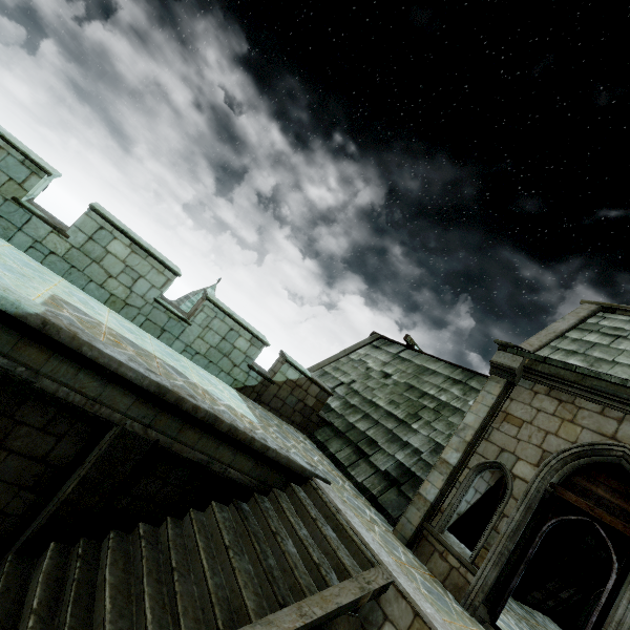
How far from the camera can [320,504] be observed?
6340 millimetres

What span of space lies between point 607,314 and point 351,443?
26.7 feet

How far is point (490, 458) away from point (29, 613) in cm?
769

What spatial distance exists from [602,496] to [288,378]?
7618mm

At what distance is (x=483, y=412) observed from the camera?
7570 mm

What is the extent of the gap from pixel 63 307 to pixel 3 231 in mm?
2923

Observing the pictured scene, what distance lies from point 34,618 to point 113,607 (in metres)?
0.82

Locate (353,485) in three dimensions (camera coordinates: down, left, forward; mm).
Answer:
(4629, -1030, 9114)

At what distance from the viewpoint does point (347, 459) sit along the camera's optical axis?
1008 centimetres

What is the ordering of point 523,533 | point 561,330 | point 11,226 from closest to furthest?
1. point 523,533
2. point 11,226
3. point 561,330

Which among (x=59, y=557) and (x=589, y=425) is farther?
(x=589, y=425)

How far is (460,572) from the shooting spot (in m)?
6.20

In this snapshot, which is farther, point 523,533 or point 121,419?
point 523,533

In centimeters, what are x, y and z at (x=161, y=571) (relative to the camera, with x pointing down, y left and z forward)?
(366, 219, 477)

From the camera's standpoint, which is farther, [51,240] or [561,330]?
[561,330]

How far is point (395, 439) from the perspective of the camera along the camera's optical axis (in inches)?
409

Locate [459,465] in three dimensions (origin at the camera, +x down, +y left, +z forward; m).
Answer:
(3.26, -3.11, 7.30)

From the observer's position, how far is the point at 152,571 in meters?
4.67

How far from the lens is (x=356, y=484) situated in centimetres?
918

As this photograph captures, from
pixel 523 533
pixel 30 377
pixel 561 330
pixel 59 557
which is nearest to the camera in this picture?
pixel 30 377

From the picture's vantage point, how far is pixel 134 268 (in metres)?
7.95

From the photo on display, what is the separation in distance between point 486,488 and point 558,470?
8.45 feet

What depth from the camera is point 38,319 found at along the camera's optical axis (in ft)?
13.5
